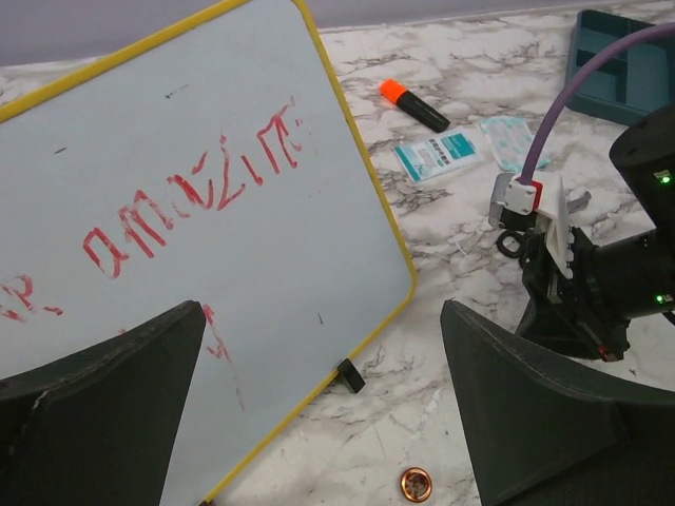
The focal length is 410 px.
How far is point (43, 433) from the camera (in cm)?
7.0
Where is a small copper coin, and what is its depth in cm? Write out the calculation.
Location: (416, 480)
Edge pixels: (401, 485), (431, 485)
Size in the image = 431 − 401 = 30 px
Physical size ≈ 2.5 cm
Distance = focal length × physical size / size in the image = 410 × 2.5 / 30 = 34.2 cm
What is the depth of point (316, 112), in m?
0.292
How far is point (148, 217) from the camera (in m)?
0.242
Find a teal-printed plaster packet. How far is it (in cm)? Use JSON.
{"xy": [509, 136], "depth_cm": 53.6}
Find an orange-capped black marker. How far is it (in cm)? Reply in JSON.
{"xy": [397, 94], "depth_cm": 54.6}
